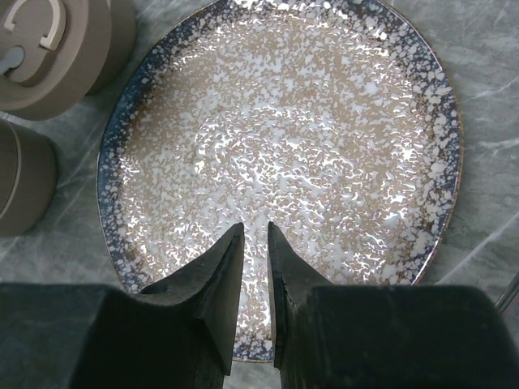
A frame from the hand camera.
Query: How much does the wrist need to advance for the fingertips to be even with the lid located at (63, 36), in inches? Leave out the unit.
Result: 5.5
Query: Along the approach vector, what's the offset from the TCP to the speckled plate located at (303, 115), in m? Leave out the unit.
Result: 0.109
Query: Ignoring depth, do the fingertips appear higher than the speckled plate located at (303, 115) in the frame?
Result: nope
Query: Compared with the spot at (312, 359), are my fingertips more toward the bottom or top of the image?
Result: top
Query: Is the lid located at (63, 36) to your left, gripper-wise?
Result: yep
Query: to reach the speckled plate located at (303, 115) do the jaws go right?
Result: yep
